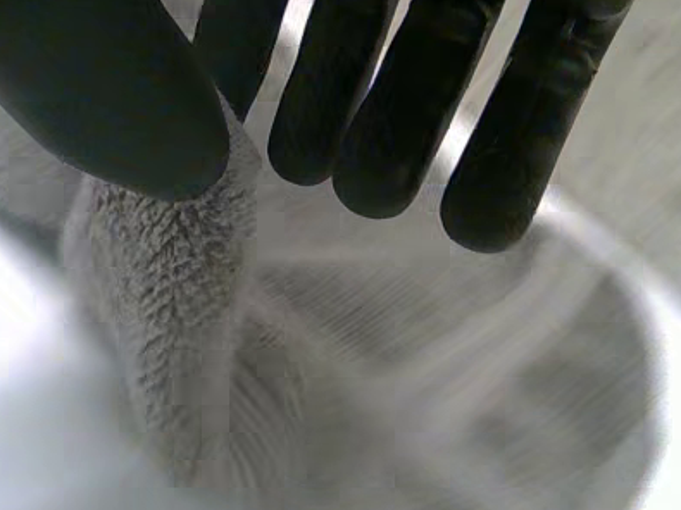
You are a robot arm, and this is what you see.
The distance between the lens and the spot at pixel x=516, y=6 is 0.635 meters.
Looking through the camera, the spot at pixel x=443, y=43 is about 0.126 meters away.
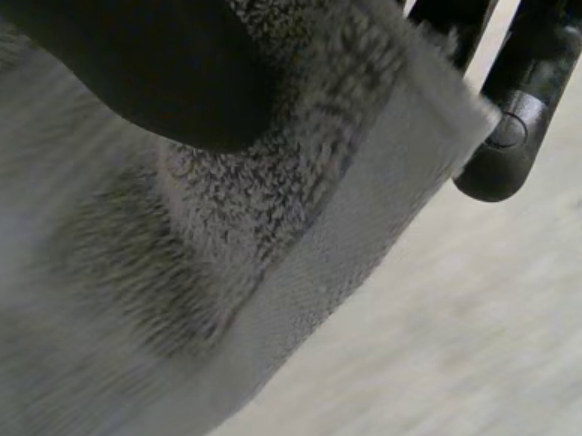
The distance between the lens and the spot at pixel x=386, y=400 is 0.595 meters.
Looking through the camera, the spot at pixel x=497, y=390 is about 0.619 meters away.
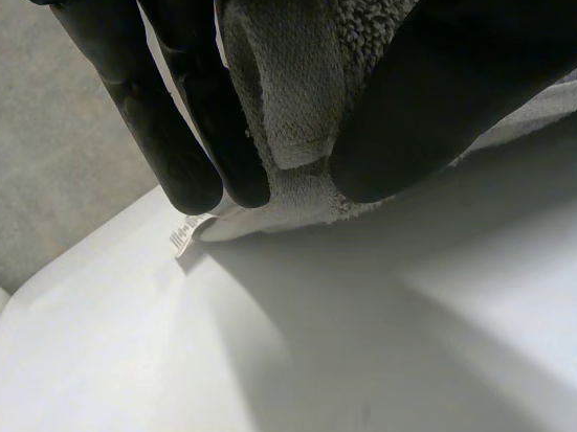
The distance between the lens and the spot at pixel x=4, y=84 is 0.554 meters.
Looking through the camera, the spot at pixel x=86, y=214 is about 0.634 meters away.
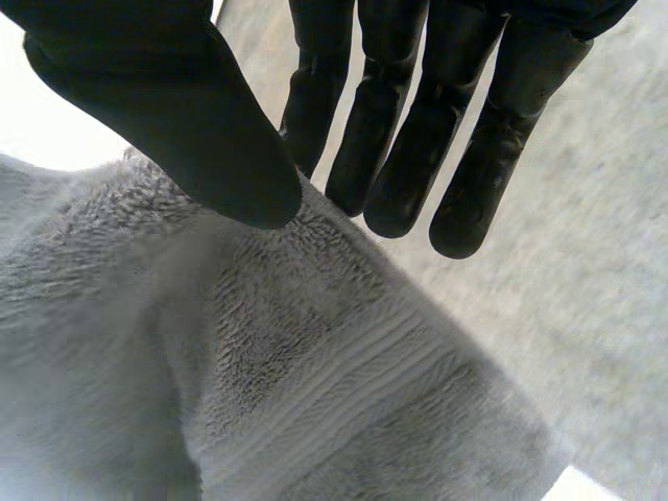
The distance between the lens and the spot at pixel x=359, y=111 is 0.138 meters.
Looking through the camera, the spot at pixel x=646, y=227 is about 0.554 meters away.
